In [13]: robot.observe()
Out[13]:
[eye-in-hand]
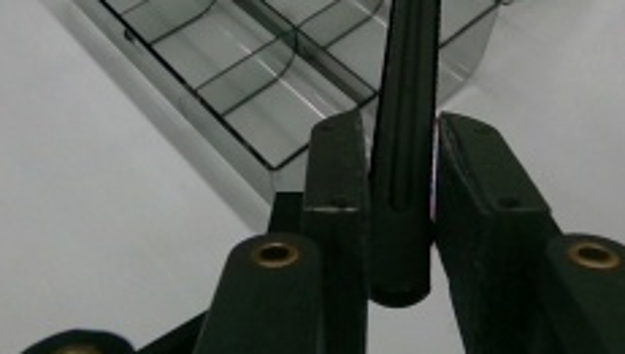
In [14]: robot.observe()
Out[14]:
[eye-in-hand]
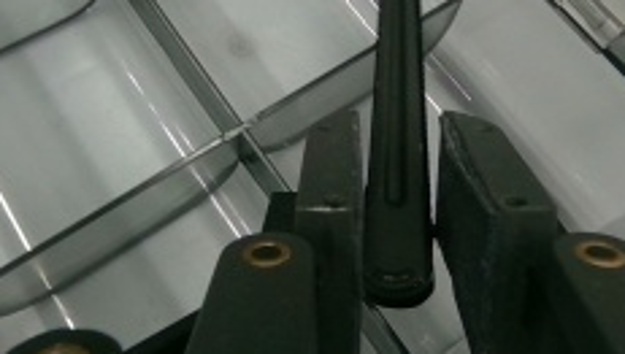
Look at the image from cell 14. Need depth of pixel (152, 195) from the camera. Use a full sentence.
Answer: Seen from the camera, pixel (152, 195) lies at a depth of 11.4 centimetres.
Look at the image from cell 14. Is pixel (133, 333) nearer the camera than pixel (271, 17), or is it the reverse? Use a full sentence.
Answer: Between pixel (271, 17) and pixel (133, 333), the nearer to the camera turns out to be pixel (133, 333).
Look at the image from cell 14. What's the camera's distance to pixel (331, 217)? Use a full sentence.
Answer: The picture puts pixel (331, 217) at a depth of 7.7 centimetres.
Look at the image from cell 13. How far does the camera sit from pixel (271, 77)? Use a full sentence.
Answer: Along the camera's viewing axis, pixel (271, 77) is 26.3 centimetres out.
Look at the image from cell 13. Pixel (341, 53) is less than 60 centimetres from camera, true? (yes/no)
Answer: Yes
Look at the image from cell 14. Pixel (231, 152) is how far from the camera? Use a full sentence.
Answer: The range from the camera to pixel (231, 152) is 12.3 centimetres.
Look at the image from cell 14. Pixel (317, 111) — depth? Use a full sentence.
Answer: The distance from the camera to pixel (317, 111) is 12.6 centimetres.
